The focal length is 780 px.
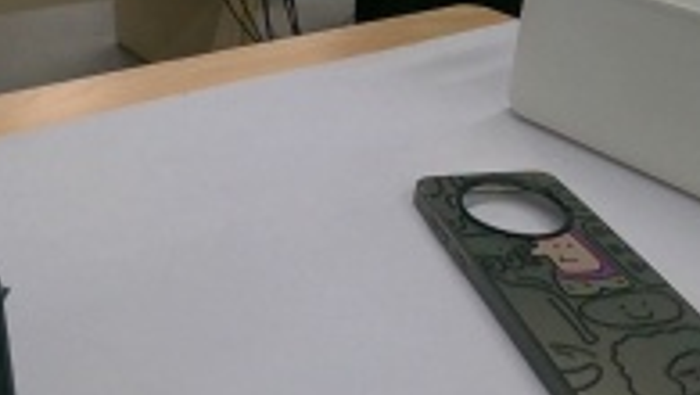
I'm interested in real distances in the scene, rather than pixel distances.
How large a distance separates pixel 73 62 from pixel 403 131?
5.952 ft

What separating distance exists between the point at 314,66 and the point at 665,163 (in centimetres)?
23.5

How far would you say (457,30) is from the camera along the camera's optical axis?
2.240ft

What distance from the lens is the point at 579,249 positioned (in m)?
0.352

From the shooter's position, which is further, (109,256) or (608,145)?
(608,145)

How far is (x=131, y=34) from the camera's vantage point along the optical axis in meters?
2.160

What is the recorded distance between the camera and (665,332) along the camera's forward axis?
12.00 inches

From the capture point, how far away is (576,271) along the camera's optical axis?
0.336 meters

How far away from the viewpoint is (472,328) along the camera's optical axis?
0.311 m

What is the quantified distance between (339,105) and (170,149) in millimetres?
117

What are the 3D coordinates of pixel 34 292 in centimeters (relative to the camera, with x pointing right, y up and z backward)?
(-12.5, -3.8, -30.0)

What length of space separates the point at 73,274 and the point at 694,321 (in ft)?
0.822

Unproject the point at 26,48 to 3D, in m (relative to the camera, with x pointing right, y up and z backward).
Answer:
(-0.892, 0.409, -2.136)

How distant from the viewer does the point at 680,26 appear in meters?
0.404

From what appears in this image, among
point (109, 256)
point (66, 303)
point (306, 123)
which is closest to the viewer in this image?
point (66, 303)

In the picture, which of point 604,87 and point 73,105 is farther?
point 73,105

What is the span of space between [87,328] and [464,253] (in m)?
0.160

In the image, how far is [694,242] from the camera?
0.388m

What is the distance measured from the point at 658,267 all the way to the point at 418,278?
117 mm

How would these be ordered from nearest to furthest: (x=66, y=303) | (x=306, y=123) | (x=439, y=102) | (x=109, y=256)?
(x=66, y=303) < (x=109, y=256) < (x=306, y=123) < (x=439, y=102)

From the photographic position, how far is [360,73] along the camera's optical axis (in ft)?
1.762

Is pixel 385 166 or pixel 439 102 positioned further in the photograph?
pixel 439 102

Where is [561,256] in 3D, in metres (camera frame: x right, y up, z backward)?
(0.092, -0.026, -0.344)
